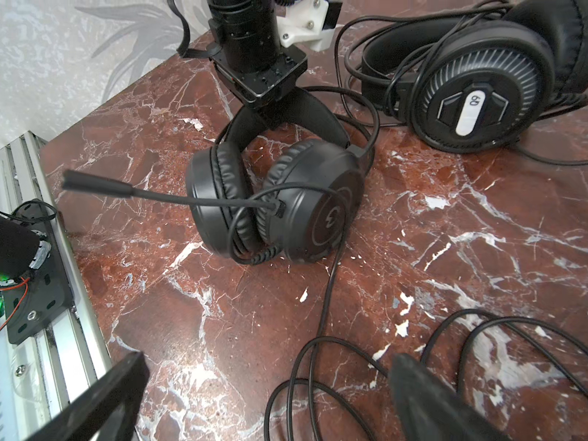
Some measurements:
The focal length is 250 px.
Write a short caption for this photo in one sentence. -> A robot gripper reaches toward a black headset on a glossy reddish-brown surface.
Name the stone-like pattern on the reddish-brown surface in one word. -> Marbled
Distance of the surface at (243, 301) from the lens? -> The image puts the surface at (243, 301) at a depth of 240 millimeters.
Report the depth value at the ridged earcup @ (474, 103). -> The depth at the ridged earcup @ (474, 103) is 232 millimeters.
In the actual world, the ridged earcup @ (474, 103) is how far from the surface at (353, 120)? -> The direct distance between the ridged earcup @ (474, 103) and the surface at (353, 120) works out to 127 millimeters.
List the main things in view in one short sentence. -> Two black headsets, tangled black cables, a black robotic gripper, metal rails and a pale wall are in view.
The surface at (87, 377) or the surface at (423, 416): which one is nearer the camera? -> Comparing the surface at (87, 377) with the surface at (423, 416), the nearer to the camera is the surface at (423, 416).
